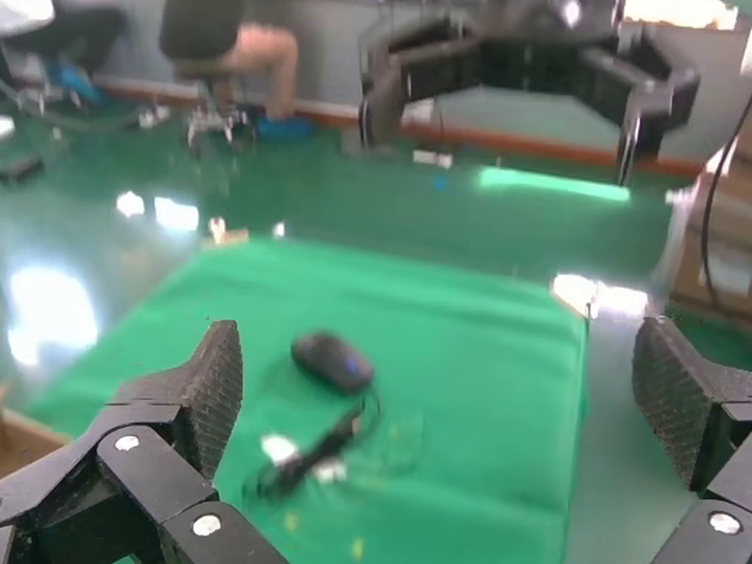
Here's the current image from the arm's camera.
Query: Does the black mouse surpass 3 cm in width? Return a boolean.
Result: True
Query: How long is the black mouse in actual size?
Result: close to 9.8 cm
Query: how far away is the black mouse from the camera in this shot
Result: That's 70.0 cm.
